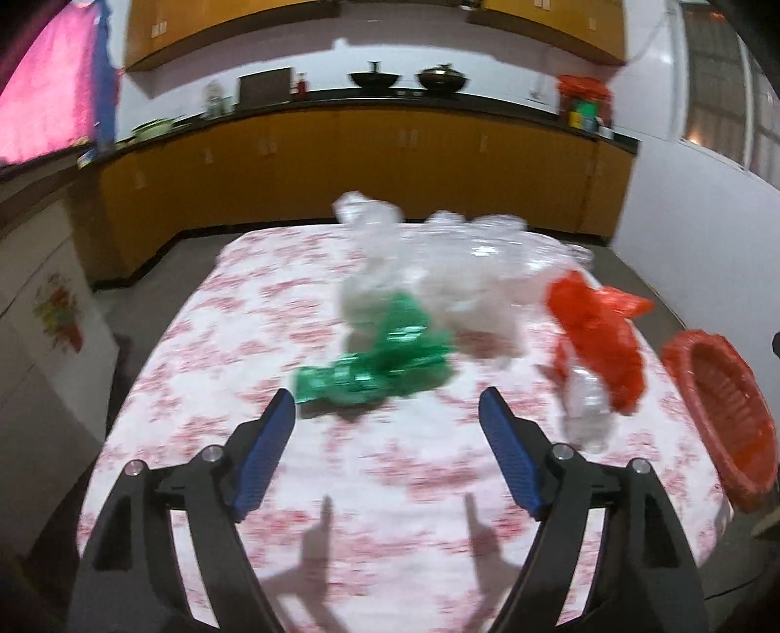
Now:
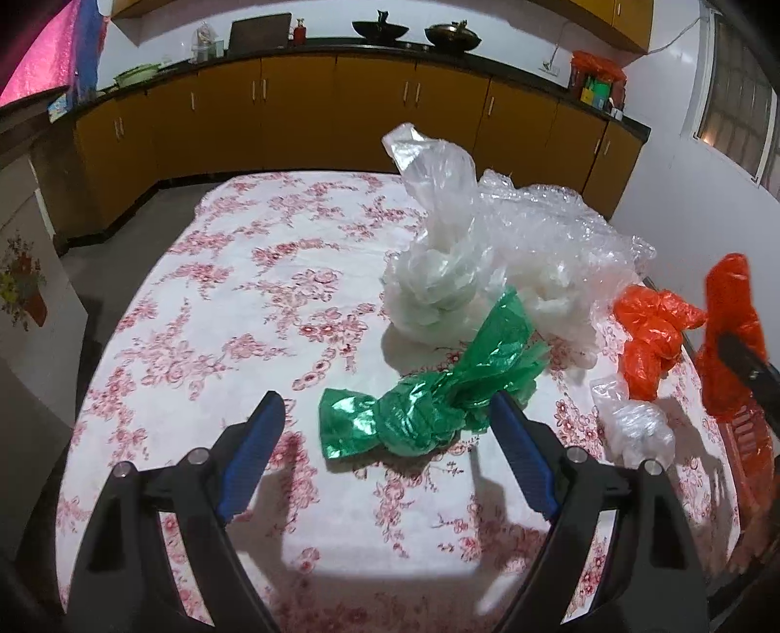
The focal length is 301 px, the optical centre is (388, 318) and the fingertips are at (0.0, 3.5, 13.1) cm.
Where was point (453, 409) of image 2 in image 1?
[378, 375]
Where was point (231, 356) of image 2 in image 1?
[242, 353]
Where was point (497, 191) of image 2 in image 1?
[435, 228]
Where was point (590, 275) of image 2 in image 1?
[505, 280]
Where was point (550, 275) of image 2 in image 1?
[460, 284]
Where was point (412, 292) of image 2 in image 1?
[350, 302]
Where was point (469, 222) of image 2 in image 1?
[389, 254]
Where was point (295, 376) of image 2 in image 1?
[284, 363]
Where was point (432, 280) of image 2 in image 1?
[360, 293]
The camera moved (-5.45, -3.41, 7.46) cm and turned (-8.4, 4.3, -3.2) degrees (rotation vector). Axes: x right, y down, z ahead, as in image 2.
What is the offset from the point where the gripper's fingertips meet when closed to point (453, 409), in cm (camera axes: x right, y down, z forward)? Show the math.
Match in image 1: (378, 375)
Lens distortion: small
With the camera's turn undone = (378, 375) rotated by (8.4, -4.3, 3.2) degrees = (354, 329)
Disparity in x = 354 - 453 = -99 px
Pixels from centre = 354 - 388 = -34 px
Depth = (focal length * move right - pixels from centre * move ahead) / disparity = (301 * (-5.45) - (-34) * 7.46) / (-99) = (-1640.45 - (-253.64)) / (-99) = -1386.81 / (-99) = 14.0 cm
Right of the camera ~ 3.2 cm
Down from the camera ~ 4.5 cm
From the fingertips = (right, down, depth) - fingertips = (3.2, 4.5, 14.0) - (0.0, 3.5, 13.1) = (3.2, 1.0, 0.9) cm
Between the fingers? maybe
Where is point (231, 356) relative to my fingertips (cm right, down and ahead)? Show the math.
Match in image 1: (242, 353)
Lens distortion: large, but it has little effect on this depth
With the camera's turn undone = (242, 353) rotated by (8.4, -4.3, 3.2) degrees = (213, 300)
Disparity in y = 300 - 356 = -56 px
Pixels from centre = 300 - 318 = -18 px
Depth = (focal length * move down - pixels from centre * move ahead) / disparity = (301 * (-3.41) - (-18) * 7.46) / (-56) = (-1026.41 - (-134.28)) / (-56) = -892.13 / (-56) = 15.9 cm
Right of the camera ~ -9.2 cm
Down from the camera ~ 2.3 cm
From the fingertips = (right, down, depth) - fingertips = (-9.2, 2.3, 15.9) - (0.0, 3.5, 13.1) = (-9.2, -1.2, 2.8) cm
Between the fingers? no
